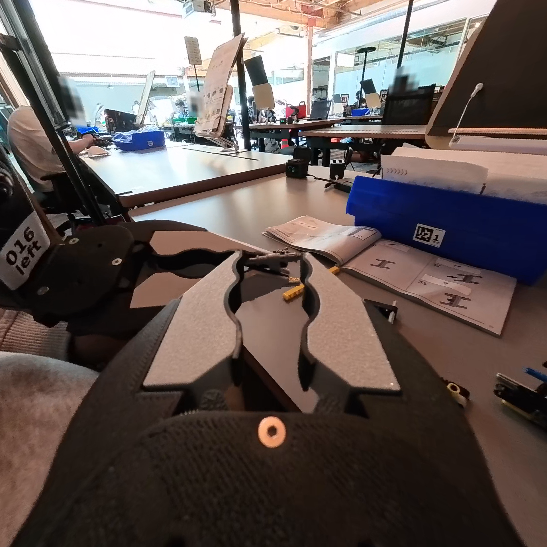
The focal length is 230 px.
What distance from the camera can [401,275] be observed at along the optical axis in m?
0.320

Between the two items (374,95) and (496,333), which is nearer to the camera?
(496,333)

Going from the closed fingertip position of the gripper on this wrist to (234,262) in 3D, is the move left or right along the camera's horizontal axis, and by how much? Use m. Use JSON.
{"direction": "left", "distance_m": 0.020}

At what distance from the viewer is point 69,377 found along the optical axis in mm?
160

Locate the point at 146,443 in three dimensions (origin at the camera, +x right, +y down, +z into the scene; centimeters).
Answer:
(-2.7, 3.6, 4.8)

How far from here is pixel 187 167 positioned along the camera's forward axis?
0.965 metres

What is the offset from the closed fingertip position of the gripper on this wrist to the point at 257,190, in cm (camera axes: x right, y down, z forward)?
(-5.1, -25.2, 58.0)

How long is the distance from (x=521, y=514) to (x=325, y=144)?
8.595 feet

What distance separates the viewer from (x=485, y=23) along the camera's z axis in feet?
1.356

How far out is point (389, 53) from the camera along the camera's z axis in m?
4.984

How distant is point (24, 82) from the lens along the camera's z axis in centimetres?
53.3

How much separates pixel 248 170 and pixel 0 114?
2.550m

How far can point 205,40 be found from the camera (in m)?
4.558

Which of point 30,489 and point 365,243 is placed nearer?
point 30,489

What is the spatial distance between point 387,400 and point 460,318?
10.37 inches

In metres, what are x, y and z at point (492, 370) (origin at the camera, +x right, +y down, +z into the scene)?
(0.197, 0.088, 0.207)

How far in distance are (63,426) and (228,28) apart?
6.808 metres

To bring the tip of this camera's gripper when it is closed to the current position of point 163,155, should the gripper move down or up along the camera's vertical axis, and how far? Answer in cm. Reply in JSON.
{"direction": "up", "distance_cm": 66.0}

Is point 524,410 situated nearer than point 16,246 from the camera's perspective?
No

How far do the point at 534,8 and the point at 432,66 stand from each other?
6.382m

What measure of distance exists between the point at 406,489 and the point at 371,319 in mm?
49

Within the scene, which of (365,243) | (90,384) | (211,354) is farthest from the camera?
(365,243)

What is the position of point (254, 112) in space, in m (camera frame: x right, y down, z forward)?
(-0.344, -2.911, 4.161)

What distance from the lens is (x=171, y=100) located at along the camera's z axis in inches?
191.19

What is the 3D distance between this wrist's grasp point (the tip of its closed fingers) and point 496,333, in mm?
254

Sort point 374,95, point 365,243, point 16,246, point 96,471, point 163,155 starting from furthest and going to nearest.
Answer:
point 374,95, point 163,155, point 365,243, point 16,246, point 96,471

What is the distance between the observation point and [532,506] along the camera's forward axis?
13.7 centimetres
